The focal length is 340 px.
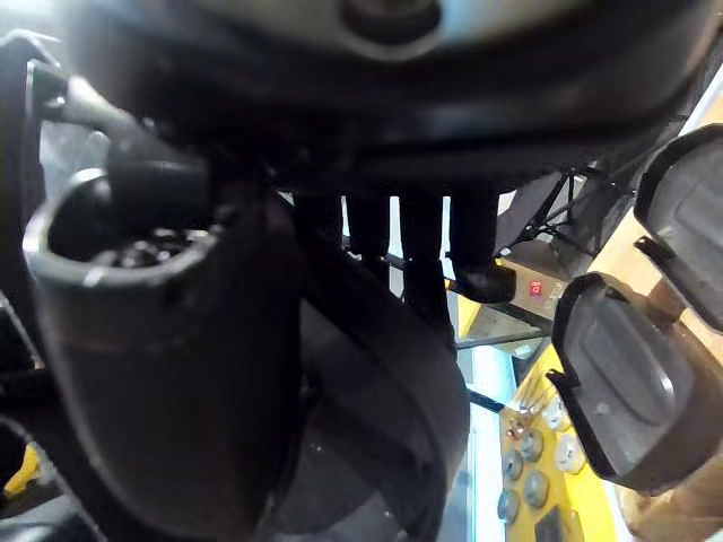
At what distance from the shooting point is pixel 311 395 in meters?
0.07

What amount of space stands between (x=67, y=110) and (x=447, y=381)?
0.09 meters

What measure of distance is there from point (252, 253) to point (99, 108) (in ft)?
0.12

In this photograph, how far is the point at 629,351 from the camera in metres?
0.34

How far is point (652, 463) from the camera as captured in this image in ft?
0.88

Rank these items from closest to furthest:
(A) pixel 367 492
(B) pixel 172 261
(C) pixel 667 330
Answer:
(B) pixel 172 261 → (A) pixel 367 492 → (C) pixel 667 330

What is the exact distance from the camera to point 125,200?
45 mm

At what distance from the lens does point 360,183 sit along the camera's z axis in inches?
2.46

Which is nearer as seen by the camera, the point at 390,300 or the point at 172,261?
the point at 172,261

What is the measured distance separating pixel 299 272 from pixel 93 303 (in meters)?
0.03

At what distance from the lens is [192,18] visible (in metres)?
0.04

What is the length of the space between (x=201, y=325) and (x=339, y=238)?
63 millimetres

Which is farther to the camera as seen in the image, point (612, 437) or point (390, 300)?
point (612, 437)

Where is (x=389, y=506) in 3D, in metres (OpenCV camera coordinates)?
(0.004, 0.045, 0.068)

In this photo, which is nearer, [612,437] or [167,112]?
[167,112]

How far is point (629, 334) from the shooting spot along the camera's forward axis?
35.2cm

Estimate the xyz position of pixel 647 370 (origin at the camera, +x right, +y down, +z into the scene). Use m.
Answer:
(0.255, 0.083, 0.313)

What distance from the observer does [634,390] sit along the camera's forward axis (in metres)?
0.32

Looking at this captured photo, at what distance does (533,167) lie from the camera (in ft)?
0.20

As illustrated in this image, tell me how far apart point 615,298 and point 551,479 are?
0.70m

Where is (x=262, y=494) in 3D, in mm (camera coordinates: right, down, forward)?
(-20, 40, 64)

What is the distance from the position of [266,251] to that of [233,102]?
0.02 metres

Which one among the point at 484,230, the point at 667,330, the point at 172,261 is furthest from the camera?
the point at 667,330
